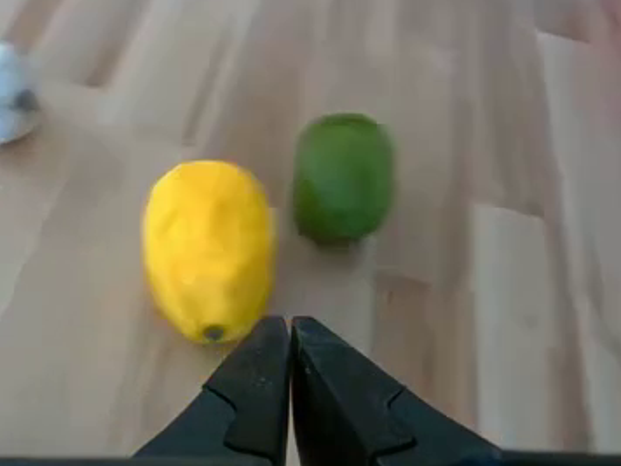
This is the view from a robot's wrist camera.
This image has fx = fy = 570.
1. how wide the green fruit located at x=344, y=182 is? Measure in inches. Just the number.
1.5
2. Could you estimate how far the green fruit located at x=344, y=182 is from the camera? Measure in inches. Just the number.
8.3
